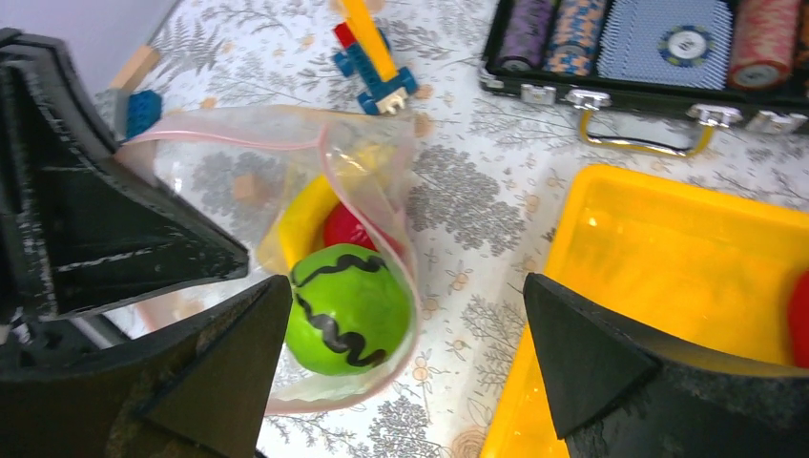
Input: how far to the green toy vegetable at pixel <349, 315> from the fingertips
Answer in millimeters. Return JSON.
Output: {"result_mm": 80}
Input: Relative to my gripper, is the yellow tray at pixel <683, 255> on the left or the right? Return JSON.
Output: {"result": "right"}
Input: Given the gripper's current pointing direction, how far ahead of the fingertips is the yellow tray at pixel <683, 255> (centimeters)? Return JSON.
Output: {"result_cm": 11.8}
